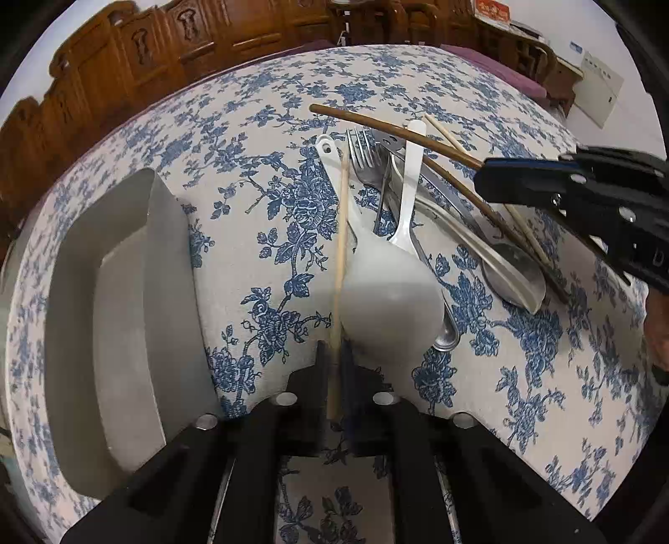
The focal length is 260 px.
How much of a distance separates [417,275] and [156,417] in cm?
17.6

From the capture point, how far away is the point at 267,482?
0.05m

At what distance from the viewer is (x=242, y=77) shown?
330mm

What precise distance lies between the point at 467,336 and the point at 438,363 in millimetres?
24

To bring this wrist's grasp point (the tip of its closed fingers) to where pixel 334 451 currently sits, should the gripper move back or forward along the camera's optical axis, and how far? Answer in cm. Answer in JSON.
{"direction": "back", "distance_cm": 2.1}

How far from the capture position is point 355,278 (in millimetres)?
125

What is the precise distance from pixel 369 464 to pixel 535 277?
15.0 cm

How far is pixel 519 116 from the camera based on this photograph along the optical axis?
0.782 feet

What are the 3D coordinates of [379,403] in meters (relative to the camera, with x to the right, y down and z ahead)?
(0.015, 0.039, 0.077)

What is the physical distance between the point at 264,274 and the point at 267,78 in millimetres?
371

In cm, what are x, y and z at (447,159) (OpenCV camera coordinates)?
(9.8, -10.9, 19.0)

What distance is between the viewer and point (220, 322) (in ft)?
0.47

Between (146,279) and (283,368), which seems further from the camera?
(283,368)

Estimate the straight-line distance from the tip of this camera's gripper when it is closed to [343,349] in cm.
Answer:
1.6

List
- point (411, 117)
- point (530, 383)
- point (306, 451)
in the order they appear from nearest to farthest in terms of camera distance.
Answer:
point (306, 451), point (530, 383), point (411, 117)

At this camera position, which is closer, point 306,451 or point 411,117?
point 306,451

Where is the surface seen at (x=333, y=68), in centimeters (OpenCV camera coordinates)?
(-0.1, -34.6, 30.6)

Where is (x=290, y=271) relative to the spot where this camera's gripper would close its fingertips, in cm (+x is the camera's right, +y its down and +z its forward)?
(-2.6, -4.3, 2.3)

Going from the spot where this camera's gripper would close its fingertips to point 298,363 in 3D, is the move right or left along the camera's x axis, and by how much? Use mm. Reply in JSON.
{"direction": "left", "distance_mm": 18}

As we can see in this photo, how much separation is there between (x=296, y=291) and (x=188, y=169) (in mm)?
186

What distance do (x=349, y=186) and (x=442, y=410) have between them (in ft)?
0.52

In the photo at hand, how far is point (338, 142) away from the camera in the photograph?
20.5cm

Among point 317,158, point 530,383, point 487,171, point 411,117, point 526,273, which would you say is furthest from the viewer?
point 411,117

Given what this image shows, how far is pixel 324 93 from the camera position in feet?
0.85

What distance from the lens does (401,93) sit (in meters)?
0.25

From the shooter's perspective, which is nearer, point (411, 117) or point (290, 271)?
point (290, 271)

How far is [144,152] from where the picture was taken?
253 mm
